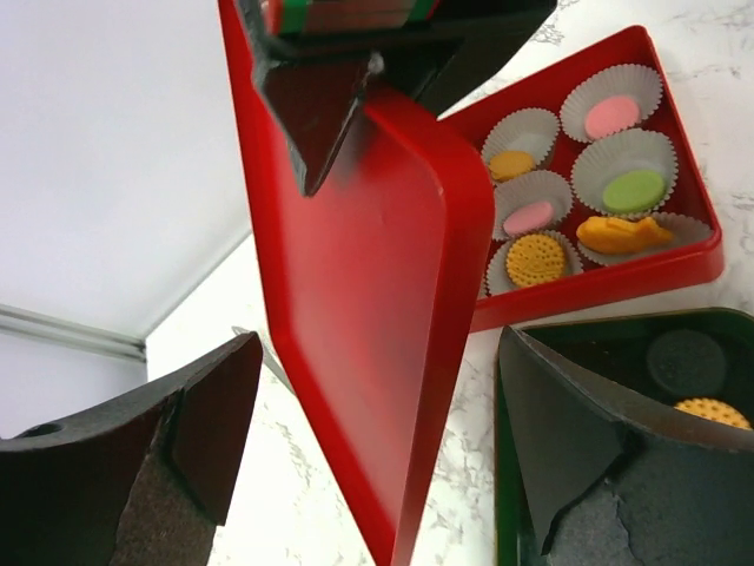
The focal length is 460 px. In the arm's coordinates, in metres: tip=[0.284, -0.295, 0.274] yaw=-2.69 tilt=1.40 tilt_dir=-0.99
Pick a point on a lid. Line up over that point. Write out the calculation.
Lid: pixel (372, 264)
Spot straight below the gripper: (397, 351)
Error right in the image ≈ 0.001 m
Error up in the image ≈ 0.026 m
Image right, in the arm's axes = (cos(yaw), sin(yaw)) = (cos(-2.69), sin(-2.69)) = (-0.900, -0.436)
Image up, in the arm's axes = (-sin(yaw), cos(yaw)) = (0.436, -0.900)
Move = error right · image right + error up · image up = 0.001 · (-0.900, -0.436) + 0.026 · (0.436, -0.900) = (0.010, -0.024) m
Target = tip + move = (0.284, -0.295) + (0.010, -0.024) = (0.294, -0.319) m
Distance to move = √(0.010² + (-0.024)²) = 0.026 m
Lined up already (within 0.02 m)? 0.026 ≥ 0.02, so no
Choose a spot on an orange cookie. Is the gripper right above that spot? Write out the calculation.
Orange cookie: pixel (535, 260)
Spot straight below the gripper: (397, 351)
Error right in the image ≈ -0.005 m, after correcting for the viewing angle (in raw pixels, the point is right of the landing spot)
Error up in the image ≈ 0.141 m
Image right, in the arm's axes = (cos(yaw), sin(yaw)) = (cos(-2.69), sin(-2.69)) = (-0.900, -0.436)
Image up, in the arm's axes = (-sin(yaw), cos(yaw)) = (0.436, -0.900)
Move = error right · image right + error up · image up = -0.005 · (-0.900, -0.436) + 0.141 · (0.436, -0.900) = (0.066, -0.125) m
Target = tip + move = (0.284, -0.295) + (0.066, -0.125) = (0.350, -0.420) m
Distance to move = √(0.066² + (-0.125)²) = 0.141 m
Lined up (within 0.02 m)? 0.141 ≥ 0.02, so no
